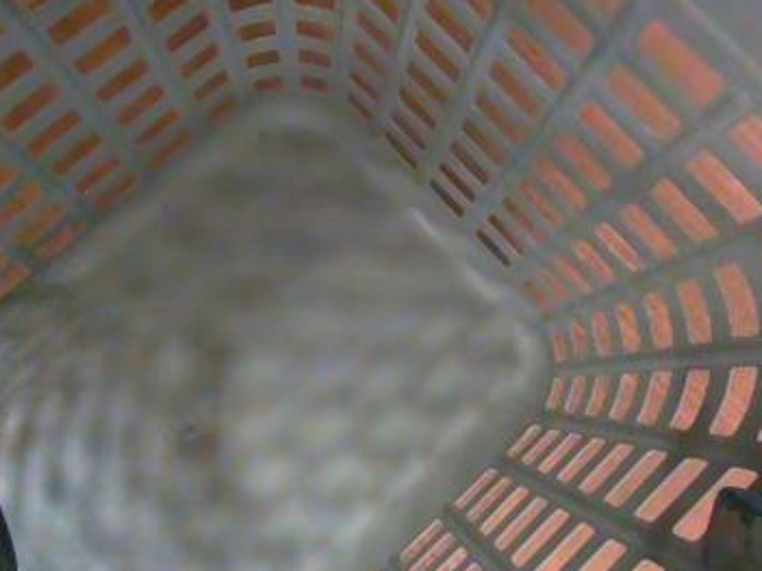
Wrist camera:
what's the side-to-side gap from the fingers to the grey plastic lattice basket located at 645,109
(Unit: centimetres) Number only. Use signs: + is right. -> 8.3
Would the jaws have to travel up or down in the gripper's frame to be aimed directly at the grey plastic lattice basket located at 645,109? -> up
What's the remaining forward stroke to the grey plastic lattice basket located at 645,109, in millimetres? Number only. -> 137
